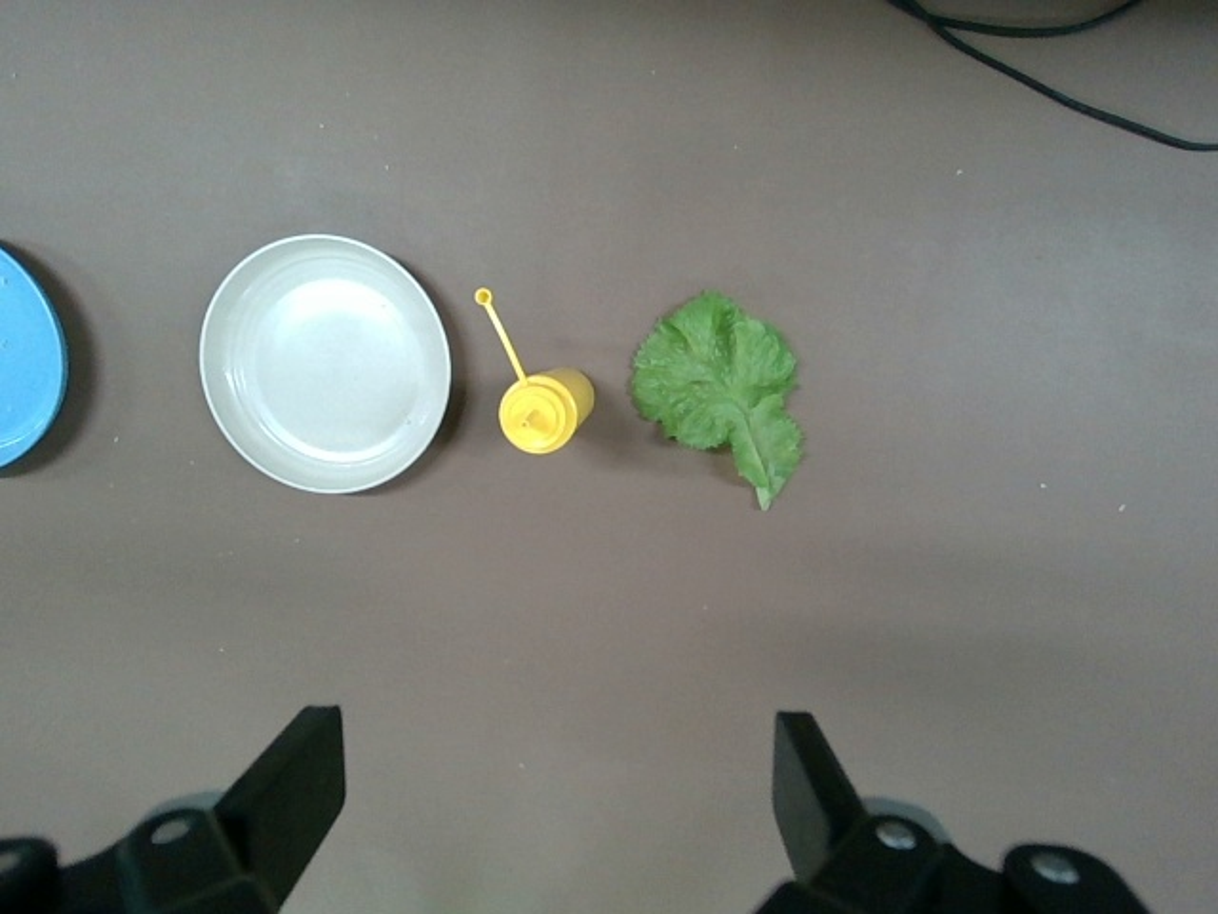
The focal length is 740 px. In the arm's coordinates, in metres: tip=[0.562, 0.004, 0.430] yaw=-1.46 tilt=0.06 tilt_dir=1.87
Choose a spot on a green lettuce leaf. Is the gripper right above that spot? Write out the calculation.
Green lettuce leaf: at (712, 379)
Going straight down, the gripper lands at: (626, 466)
Offset right in the image ≈ 0.068 m
Offset up in the image ≈ 0.068 m
Image right, in the arm's axes = (cos(yaw), sin(yaw)) = (cos(-1.46), sin(-1.46)) = (0.111, -0.994)
Image up, in the arm's axes = (-sin(yaw), cos(yaw)) = (0.994, 0.111)
Move = offset right × image right + offset up × image up = 0.068 × (0.111, -0.994) + 0.068 × (0.994, 0.111) = (0.075, -0.060) m
Target = tip + move = (0.562, 0.004) + (0.075, -0.060) = (0.637, -0.056) m
Length of the move = √(0.075² + (-0.060)²) = 0.096 m
Lined up (within 0.02 m)? 0.096 ≥ 0.02, so no
